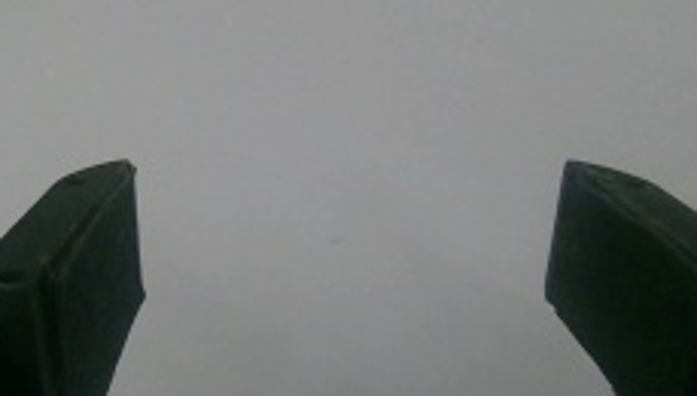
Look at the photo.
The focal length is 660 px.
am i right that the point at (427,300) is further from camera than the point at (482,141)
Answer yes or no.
no
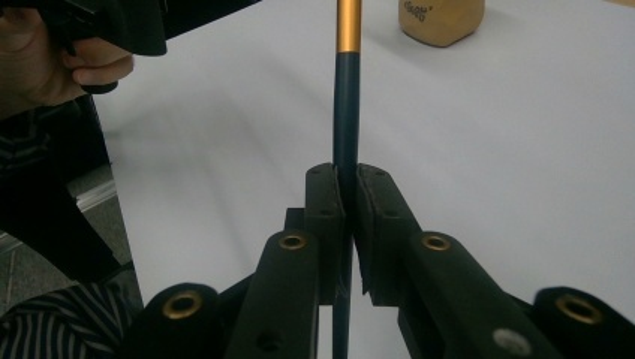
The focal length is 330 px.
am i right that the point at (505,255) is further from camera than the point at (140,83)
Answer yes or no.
no
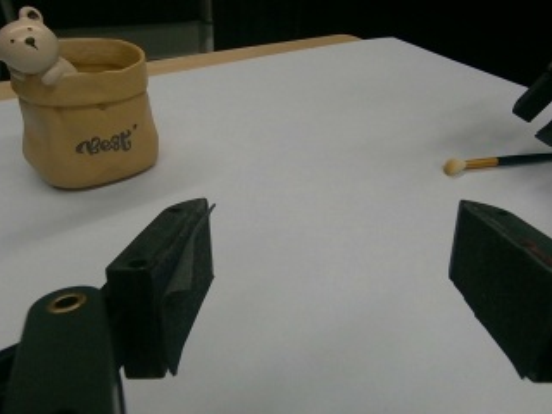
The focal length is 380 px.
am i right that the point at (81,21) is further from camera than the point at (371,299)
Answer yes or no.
yes
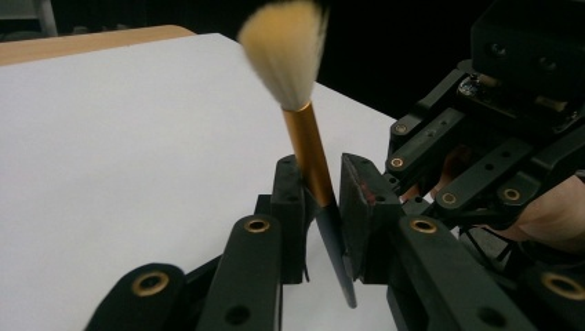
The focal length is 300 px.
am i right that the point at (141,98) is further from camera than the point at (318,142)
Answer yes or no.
yes
